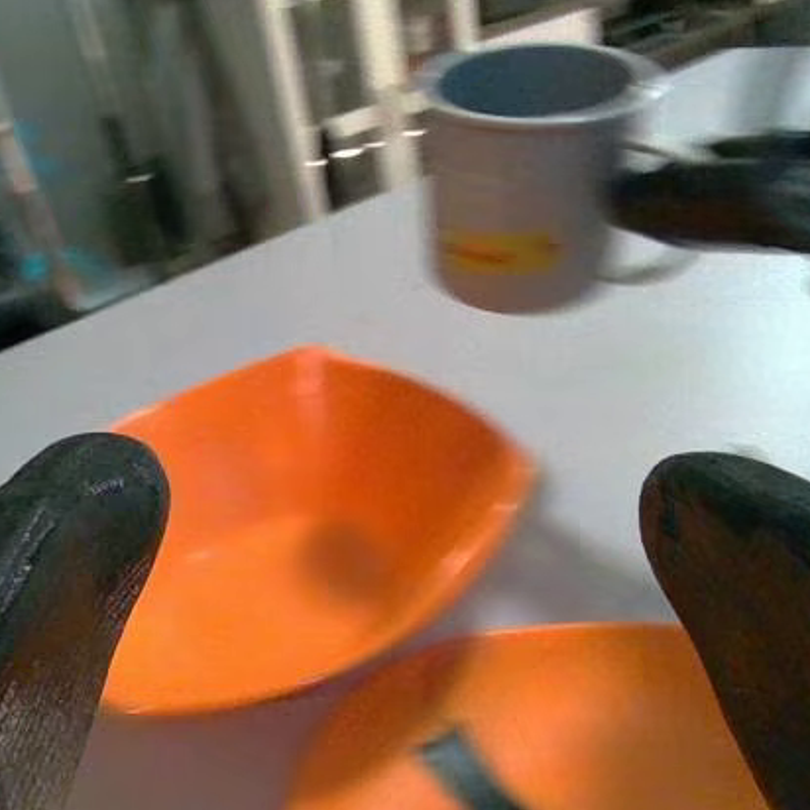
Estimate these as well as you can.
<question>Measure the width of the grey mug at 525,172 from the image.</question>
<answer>About 6.6 centimeters.</answer>
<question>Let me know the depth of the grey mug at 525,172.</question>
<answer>About 26.5 centimeters from the camera.</answer>
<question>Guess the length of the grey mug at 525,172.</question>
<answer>around 10.3 centimeters</answer>
